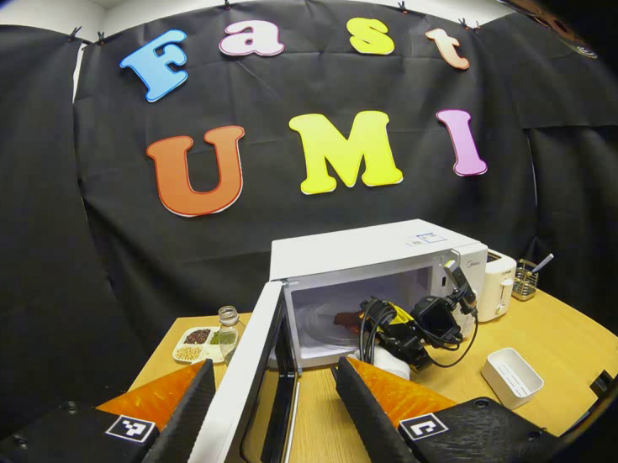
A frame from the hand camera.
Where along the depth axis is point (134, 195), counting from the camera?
26.7in
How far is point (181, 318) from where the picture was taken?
27.7in
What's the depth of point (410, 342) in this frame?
11.4in
